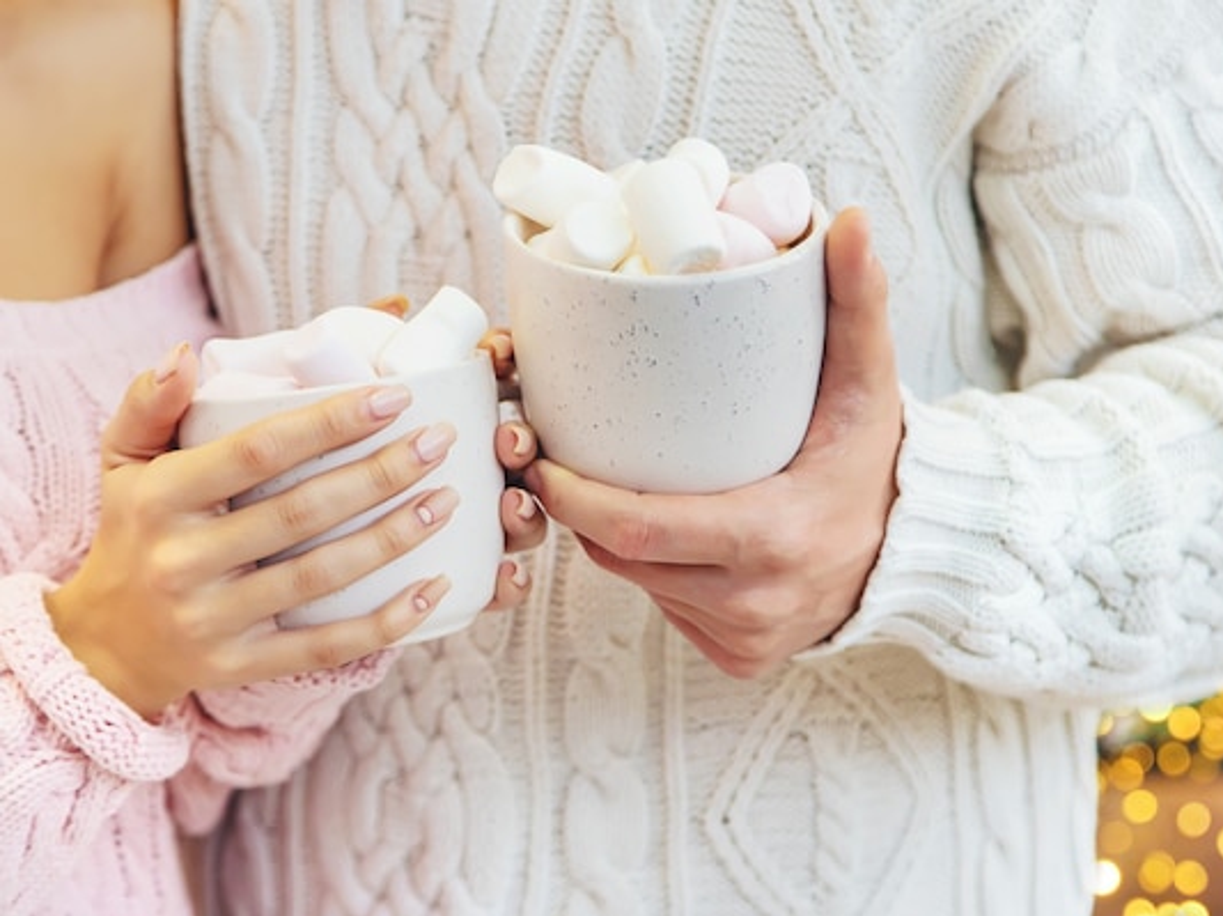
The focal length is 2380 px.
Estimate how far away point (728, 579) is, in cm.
70.7
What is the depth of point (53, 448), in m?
0.791
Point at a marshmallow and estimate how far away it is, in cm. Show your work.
Pixel: (547, 182)
Edge pixels: (494, 180), (618, 187)
Span in the image = √((618 - 494)² + (187 - 180)²) = 124 px
Actual span ≈ 3.4 cm
Depth = focal length × actual span / span in the image = 2380 × 3.4 / 124 = 65.3 cm
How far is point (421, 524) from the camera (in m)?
0.661
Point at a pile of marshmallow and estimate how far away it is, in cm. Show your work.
Pixel: (655, 210)
Edge pixels: (499, 200), (811, 216)
Span in the image = √((811 - 499)² + (216 - 200)²) = 312 px
Actual span ≈ 8.4 cm
Depth = focal length × actual span / span in the image = 2380 × 8.4 / 312 = 64.1 cm
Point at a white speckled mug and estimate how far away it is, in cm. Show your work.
Pixel: (457, 471)
Edge pixels: (198, 398), (501, 552)
Span in the image = √((501 - 198)² + (552 - 398)²) = 340 px
Actual span ≈ 9.7 cm
Depth = focal length × actual span / span in the image = 2380 × 9.7 / 340 = 67.9 cm
